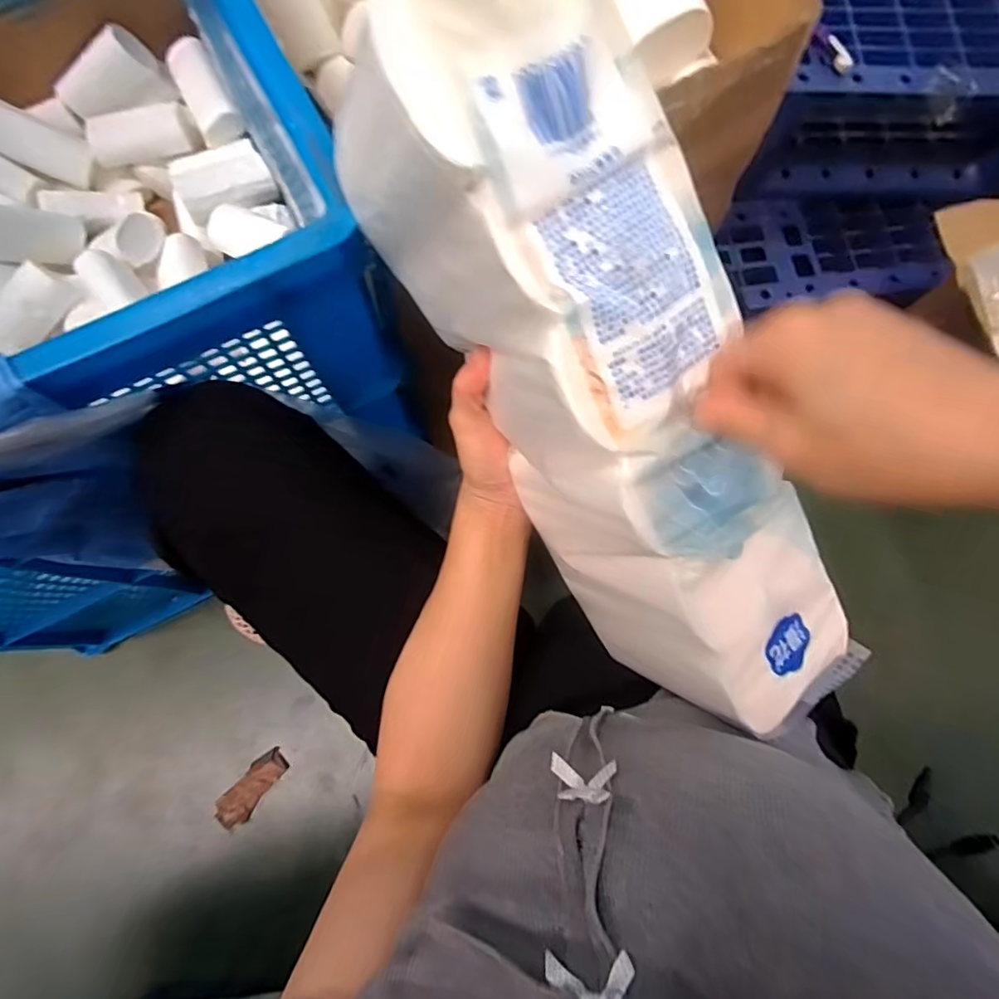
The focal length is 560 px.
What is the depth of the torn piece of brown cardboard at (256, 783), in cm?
66.9
